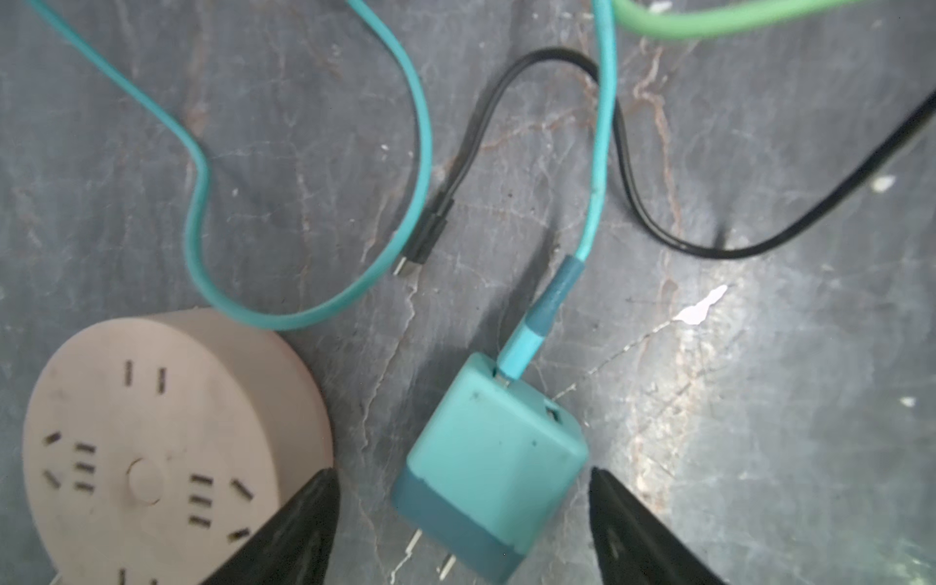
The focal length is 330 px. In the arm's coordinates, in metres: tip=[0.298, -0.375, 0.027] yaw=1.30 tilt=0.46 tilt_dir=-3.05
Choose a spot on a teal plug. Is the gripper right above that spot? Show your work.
Teal plug: at (491, 471)
Where the gripper would land: (462, 486)
Error right in the picture ≈ 0.008 m
Error up in the picture ≈ 0.007 m
Picture right, in the arm's axes = (cos(yaw), sin(yaw)) = (cos(1.30), sin(1.30)) = (0.267, 0.964)
Picture up, in the arm's axes = (-sin(yaw), cos(yaw)) = (-0.964, 0.267)
Move = error right × picture right + error up × picture up = 0.008 × (0.267, 0.964) + 0.007 × (-0.964, 0.267) = (-0.005, 0.010) m
New position = tip + move = (0.298, -0.375) + (-0.005, 0.010) = (0.293, -0.365) m
Length of the move = √((-0.005)² + 0.010²) = 0.011 m
Lined up (within 0.02 m)? 0.011 < 0.02, so yes
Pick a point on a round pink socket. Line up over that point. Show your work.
Round pink socket: at (152, 456)
Where the gripper would land: (462, 486)
Error right in the picture ≈ -0.098 m
Error up in the picture ≈ 0.004 m
Picture right, in the arm's axes = (cos(yaw), sin(yaw)) = (cos(1.30), sin(1.30)) = (0.267, 0.964)
Picture up, in the arm's axes = (-sin(yaw), cos(yaw)) = (-0.964, 0.267)
Move = error right × picture right + error up × picture up = -0.098 × (0.267, 0.964) + 0.004 × (-0.964, 0.267) = (-0.030, -0.093) m
New position = tip + move = (0.298, -0.375) + (-0.030, -0.093) = (0.268, -0.468) m
Length of the move = √((-0.030)² + (-0.093)²) = 0.098 m
Lined up to begin with (within 0.02 m)? 0.098 ≥ 0.02, so no
